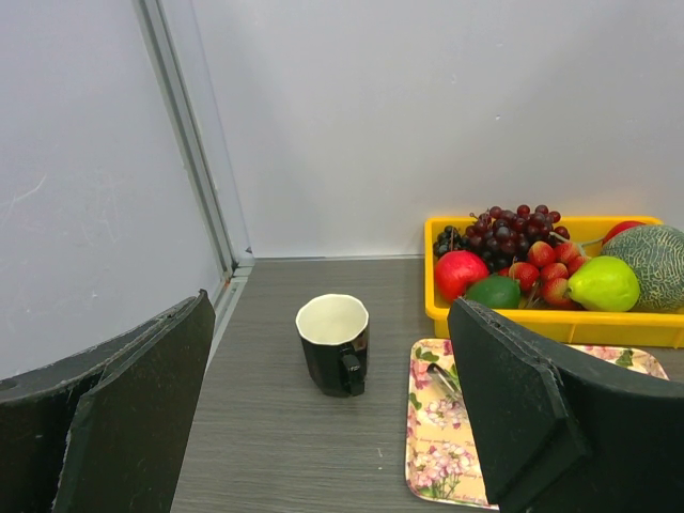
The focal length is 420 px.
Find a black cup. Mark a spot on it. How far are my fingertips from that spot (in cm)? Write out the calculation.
Where the fingertips would meet: pixel (333, 310), depth: about 14.9 cm
Black cup: pixel (331, 321), depth: about 52.0 cm
Ahead = object depth - fingertip depth = 52.0 - 14.9 = 37.1 cm
Right of the fingertips: about -1.1 cm
Down from the fingertips: about 5.9 cm
Total distance = sqrt(ahead^2 + right^2 + down^2) = sqrt(37.1^2 + (-1.1)^2 + 5.9^2) = 37.6 cm
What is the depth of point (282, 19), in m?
0.584
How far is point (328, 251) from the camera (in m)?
0.788
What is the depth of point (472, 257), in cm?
60.9
